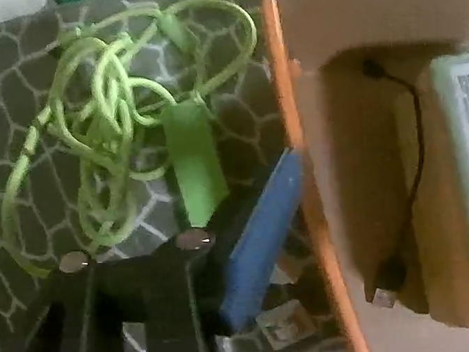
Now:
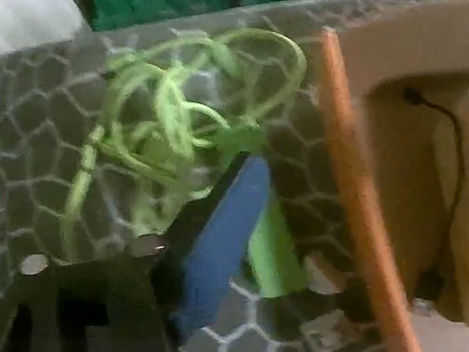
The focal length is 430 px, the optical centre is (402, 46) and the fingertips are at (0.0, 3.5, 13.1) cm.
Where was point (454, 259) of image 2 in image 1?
[418, 247]
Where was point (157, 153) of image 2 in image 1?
[100, 132]
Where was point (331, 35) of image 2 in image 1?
out of view
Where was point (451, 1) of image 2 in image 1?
out of view
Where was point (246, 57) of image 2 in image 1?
[197, 28]
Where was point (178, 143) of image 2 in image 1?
[119, 122]
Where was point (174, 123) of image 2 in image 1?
[117, 100]
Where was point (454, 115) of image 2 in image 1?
[416, 90]
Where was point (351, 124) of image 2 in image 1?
[303, 99]
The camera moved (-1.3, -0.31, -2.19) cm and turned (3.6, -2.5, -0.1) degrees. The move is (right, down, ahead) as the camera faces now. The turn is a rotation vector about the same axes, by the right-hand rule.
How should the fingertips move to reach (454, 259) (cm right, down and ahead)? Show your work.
Match in image 1: (418, 247)
Lens distortion: too large to triangulate
Depth by eye: about 22.2 cm
Right of the camera: about 3.0 cm
Down from the camera: about 12.1 cm
Offset = (right, down, depth) - fingertips = (3.0, 12.1, 22.2) - (0.0, 3.5, 13.1) = (3.0, 8.6, 9.1) cm
Would closing now pinch that exact spot? no
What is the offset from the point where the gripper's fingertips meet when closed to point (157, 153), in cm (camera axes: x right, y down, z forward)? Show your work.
Match in image 1: (100, 132)
Lens distortion: too large to triangulate
Depth by eye: about 21.6 cm
Right of the camera: about -14.3 cm
Down from the camera: about 6.2 cm
Offset = (right, down, depth) - fingertips = (-14.3, 6.2, 21.6) - (0.0, 3.5, 13.1) = (-14.3, 2.7, 8.5) cm
Would closing now pinch that exact spot? no
